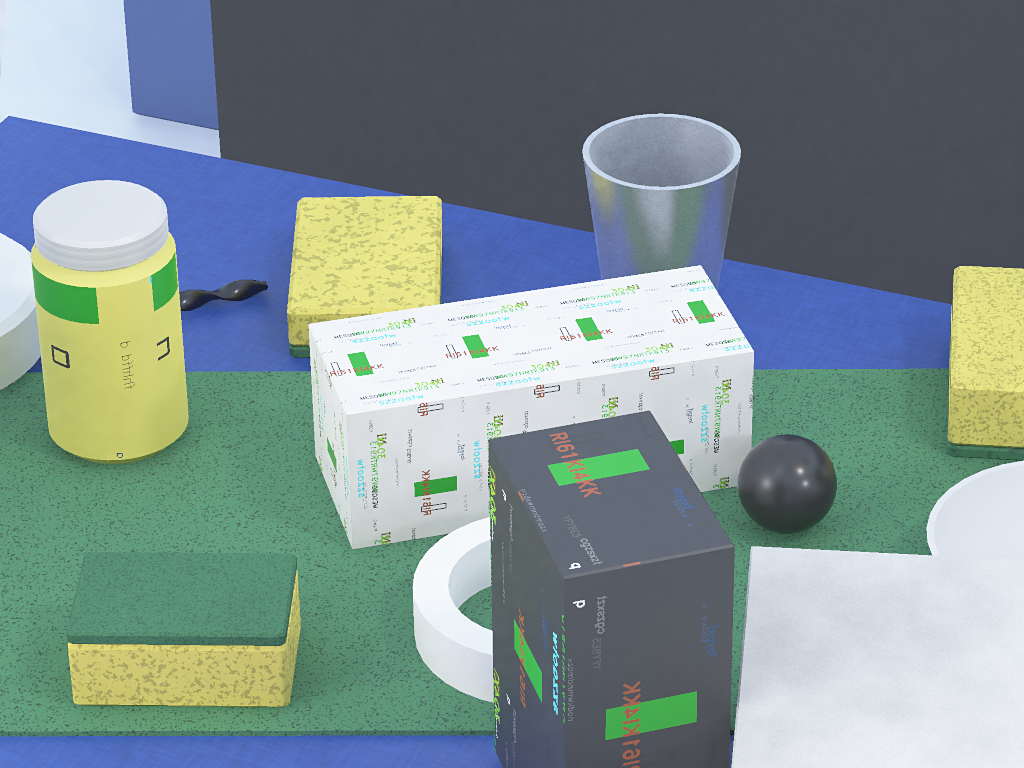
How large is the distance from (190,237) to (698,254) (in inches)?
10.68

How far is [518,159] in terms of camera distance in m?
2.024

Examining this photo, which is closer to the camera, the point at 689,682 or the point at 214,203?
the point at 689,682

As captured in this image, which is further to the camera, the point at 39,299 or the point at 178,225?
the point at 178,225

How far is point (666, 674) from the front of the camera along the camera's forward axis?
4.111 feet

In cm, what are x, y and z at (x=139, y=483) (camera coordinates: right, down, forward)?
(-16.5, 4.4, 153.4)

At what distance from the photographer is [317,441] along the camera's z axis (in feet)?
5.045

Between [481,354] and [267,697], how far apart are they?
189mm

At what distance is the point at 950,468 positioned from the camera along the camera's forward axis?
60.45 inches

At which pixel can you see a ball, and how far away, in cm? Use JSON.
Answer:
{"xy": [787, 484], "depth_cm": 146.7}

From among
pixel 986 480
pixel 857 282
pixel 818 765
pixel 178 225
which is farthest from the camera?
pixel 857 282

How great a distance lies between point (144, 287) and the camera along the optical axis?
4.920 feet

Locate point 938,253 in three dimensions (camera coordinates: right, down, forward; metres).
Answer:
(0.239, -0.073, 1.942)

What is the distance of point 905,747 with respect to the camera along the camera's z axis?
1250mm

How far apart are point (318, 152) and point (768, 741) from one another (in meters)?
0.893

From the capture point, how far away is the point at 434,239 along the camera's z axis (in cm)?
166.4

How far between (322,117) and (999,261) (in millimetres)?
418

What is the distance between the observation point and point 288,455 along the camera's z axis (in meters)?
1.552
